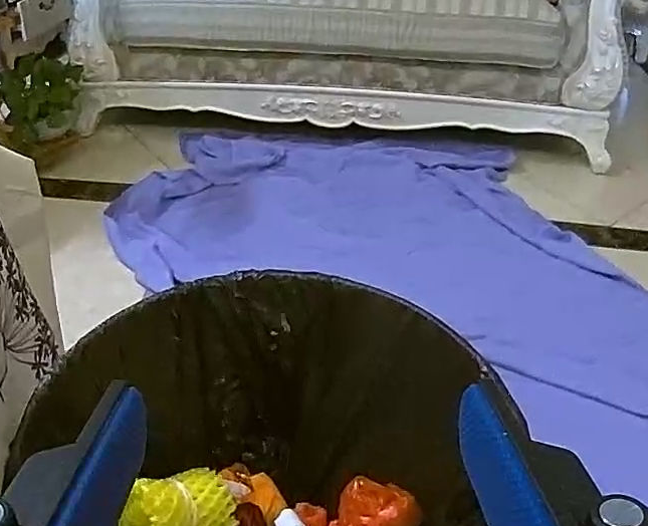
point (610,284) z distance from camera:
1.26m
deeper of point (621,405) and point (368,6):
Point (368,6)
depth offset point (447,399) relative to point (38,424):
0.05m
